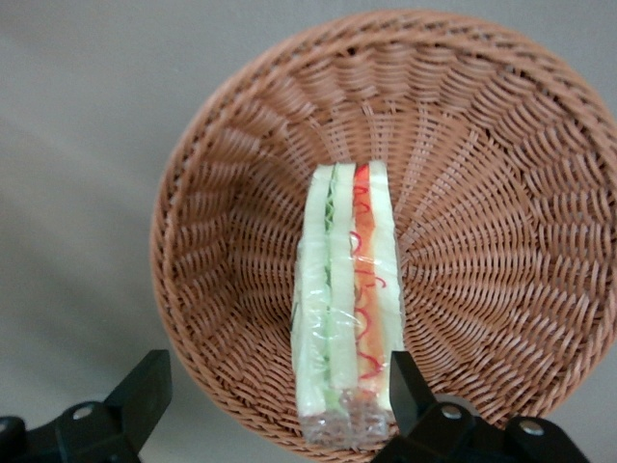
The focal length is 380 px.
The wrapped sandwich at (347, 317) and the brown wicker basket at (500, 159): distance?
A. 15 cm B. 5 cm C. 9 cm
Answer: A. 15 cm
